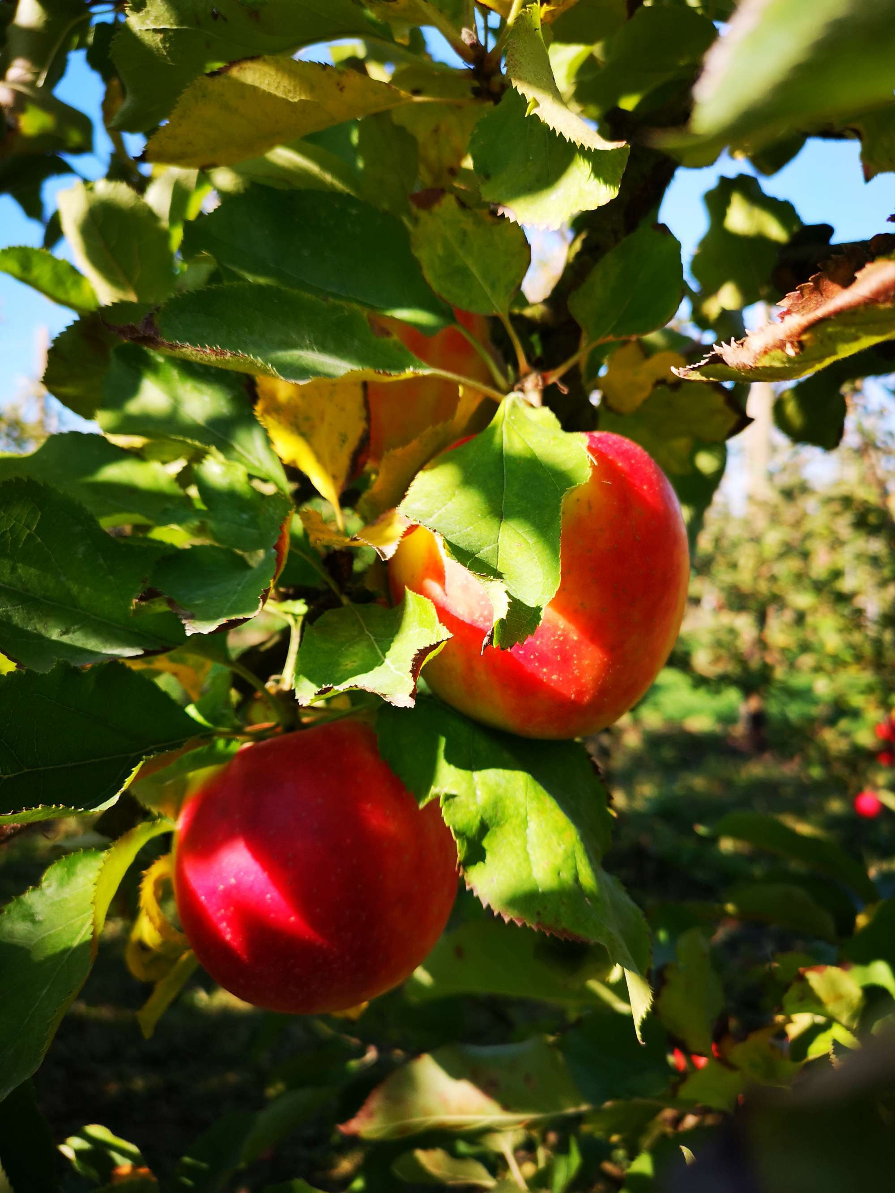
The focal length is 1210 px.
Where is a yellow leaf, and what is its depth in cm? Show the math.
Location: (263, 109)
Edge pixels: (151, 137), (396, 87)
Size in the image = √((396 − 151)² + (137 − 87)²) = 250 px
Physical size ≈ 6.4 cm
Depth = focal length × physical size ÷ size in the image = 1210 × 6.4 ÷ 250 = 31.0 cm
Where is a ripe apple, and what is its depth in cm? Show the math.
Location: (582, 611)
Edge pixels: (453, 706), (675, 503)
Size in the image = √((675 − 453)² + (706 − 503)²) = 301 px
Physical size ≈ 7.8 cm
Depth = focal length × physical size ÷ size in the image = 1210 × 7.8 ÷ 301 = 31.4 cm
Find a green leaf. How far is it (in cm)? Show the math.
Location: (277, 334)
Edge pixels: (158, 317), (425, 367)
Size in the image = √((425 − 158)² + (367 − 317)²) = 272 px
Physical size ≈ 6.8 cm
Depth = focal length × physical size ÷ size in the image = 1210 × 6.8 ÷ 272 = 30.2 cm
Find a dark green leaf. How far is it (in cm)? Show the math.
Location: (519, 823)
Edge pixels: (393, 709), (648, 961)
Size in the image = √((648 − 393)² + (961 − 709)²) = 359 px
Physical size ≈ 9.0 cm
Depth = focal length × physical size ÷ size in the image = 1210 × 9.0 ÷ 359 = 30.3 cm
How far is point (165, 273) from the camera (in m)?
0.413
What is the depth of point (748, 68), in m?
0.145
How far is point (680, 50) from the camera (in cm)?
35.7
